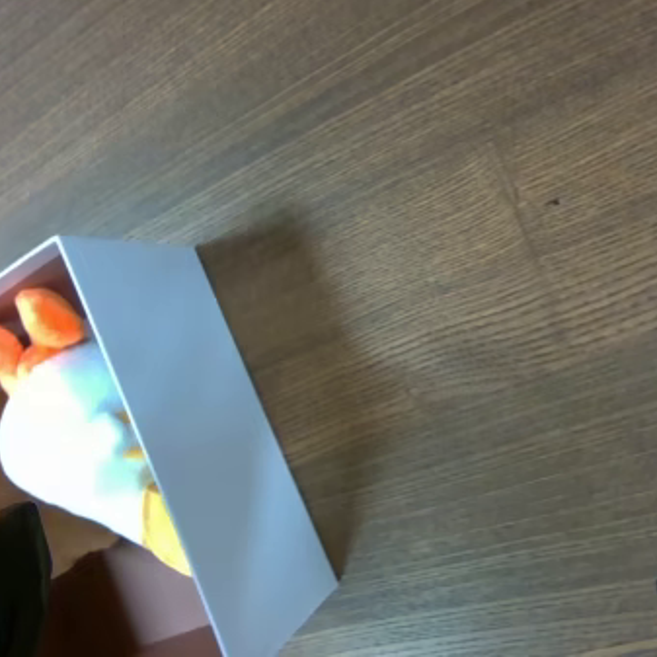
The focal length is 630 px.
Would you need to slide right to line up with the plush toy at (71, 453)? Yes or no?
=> no
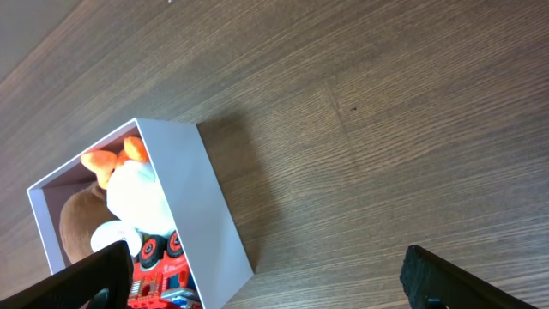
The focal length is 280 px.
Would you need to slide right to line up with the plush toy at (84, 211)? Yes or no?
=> no
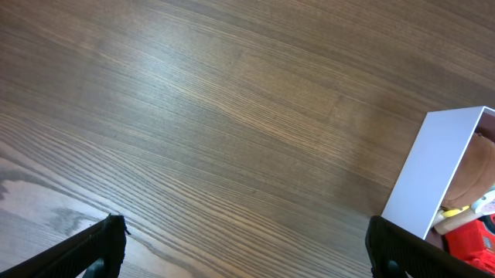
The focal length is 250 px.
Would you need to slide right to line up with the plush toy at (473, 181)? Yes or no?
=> yes
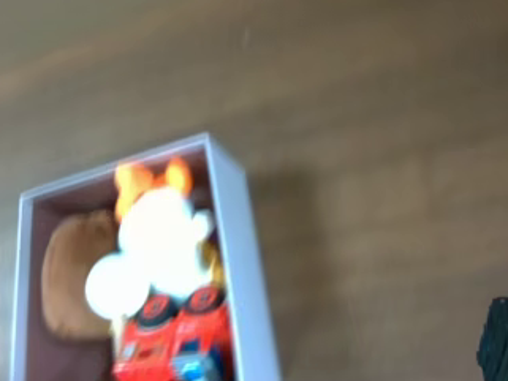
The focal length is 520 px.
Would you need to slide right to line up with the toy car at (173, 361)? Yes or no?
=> no
